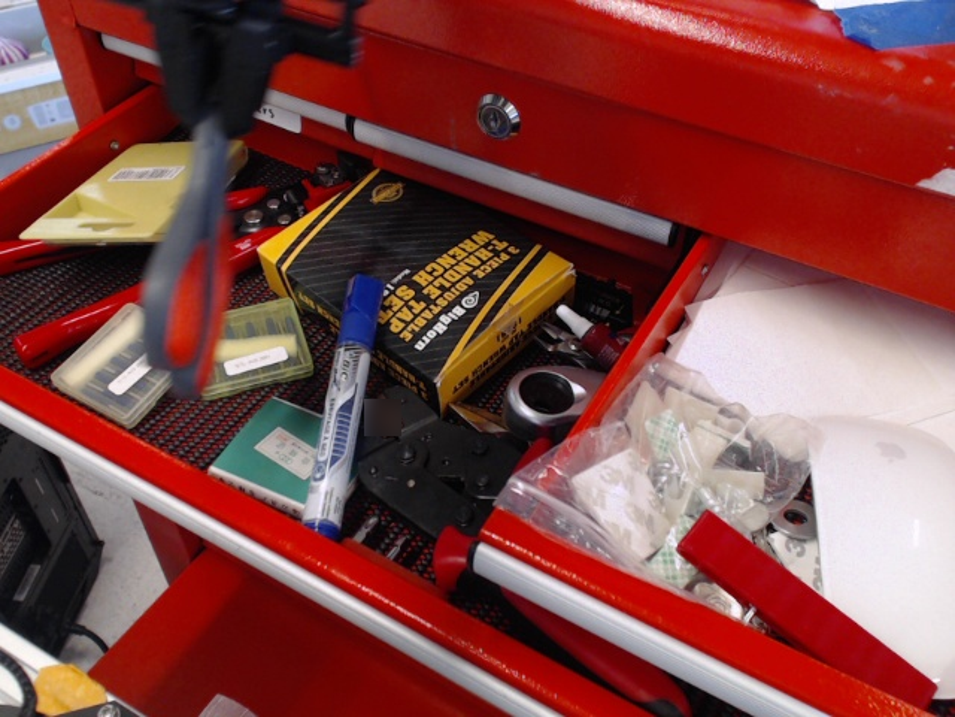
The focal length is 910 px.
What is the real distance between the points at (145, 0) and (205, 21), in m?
0.021
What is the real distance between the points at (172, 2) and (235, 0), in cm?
2.4
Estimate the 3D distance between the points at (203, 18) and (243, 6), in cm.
1.5
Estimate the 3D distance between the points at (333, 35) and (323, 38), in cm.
0.5
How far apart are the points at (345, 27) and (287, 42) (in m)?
0.022
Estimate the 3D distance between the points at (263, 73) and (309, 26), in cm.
2.4
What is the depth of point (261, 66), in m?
0.326
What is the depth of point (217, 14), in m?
0.323
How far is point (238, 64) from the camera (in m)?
0.327
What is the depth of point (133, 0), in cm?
32.2
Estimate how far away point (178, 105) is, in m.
0.343
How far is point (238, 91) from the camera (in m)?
0.335
